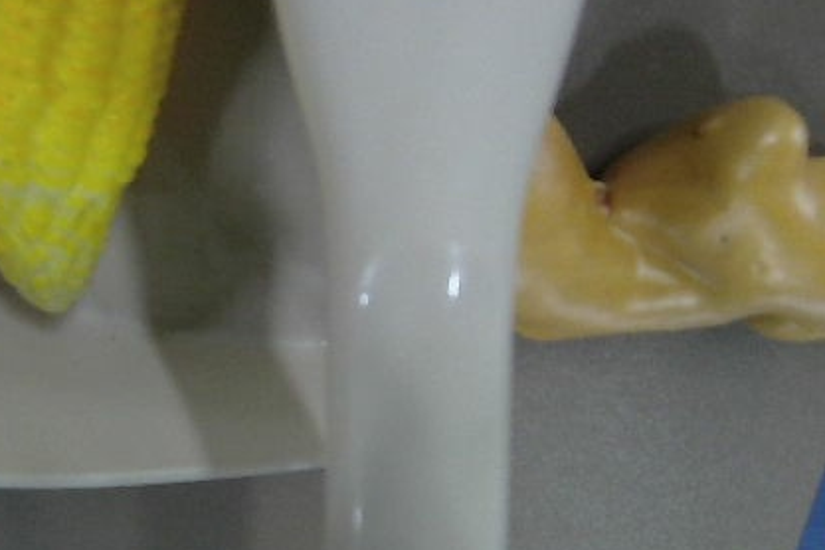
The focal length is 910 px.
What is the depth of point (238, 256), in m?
0.187
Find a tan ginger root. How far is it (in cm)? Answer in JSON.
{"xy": [713, 224], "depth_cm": 16.2}
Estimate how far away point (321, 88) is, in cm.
9.1
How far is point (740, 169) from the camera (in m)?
0.159
